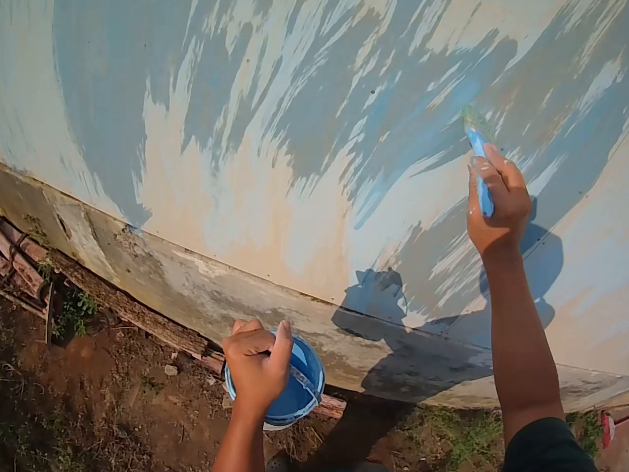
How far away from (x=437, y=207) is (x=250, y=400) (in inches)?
17.87

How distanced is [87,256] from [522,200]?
5.508 feet

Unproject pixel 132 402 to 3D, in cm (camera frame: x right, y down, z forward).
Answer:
(-89.7, 78.2, 115.9)

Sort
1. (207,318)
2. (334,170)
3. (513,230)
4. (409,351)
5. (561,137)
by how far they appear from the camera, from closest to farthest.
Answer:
(513,230), (561,137), (334,170), (409,351), (207,318)

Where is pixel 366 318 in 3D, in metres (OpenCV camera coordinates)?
(0.148, 0.239, 0.871)

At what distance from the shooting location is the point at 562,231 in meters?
0.489

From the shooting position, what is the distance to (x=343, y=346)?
1.030m

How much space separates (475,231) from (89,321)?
5.811 feet

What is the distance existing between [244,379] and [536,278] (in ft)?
2.177

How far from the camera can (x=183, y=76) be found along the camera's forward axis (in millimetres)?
490

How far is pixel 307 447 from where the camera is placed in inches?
46.96

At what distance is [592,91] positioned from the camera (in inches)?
11.65

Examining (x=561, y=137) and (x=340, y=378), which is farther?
(x=340, y=378)

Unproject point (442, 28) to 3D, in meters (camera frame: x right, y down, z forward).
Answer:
(0.168, -0.289, 0.335)

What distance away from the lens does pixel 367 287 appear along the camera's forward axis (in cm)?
77.2

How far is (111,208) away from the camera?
0.870 meters

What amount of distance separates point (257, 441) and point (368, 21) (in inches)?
23.36

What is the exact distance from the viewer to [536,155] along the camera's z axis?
0.411 meters

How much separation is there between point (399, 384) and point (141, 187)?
1217mm

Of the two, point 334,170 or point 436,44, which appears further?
point 334,170

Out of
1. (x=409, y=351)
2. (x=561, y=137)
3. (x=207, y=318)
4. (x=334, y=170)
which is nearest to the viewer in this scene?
(x=561, y=137)

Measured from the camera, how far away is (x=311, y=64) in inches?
16.85

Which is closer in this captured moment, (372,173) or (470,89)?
(470,89)
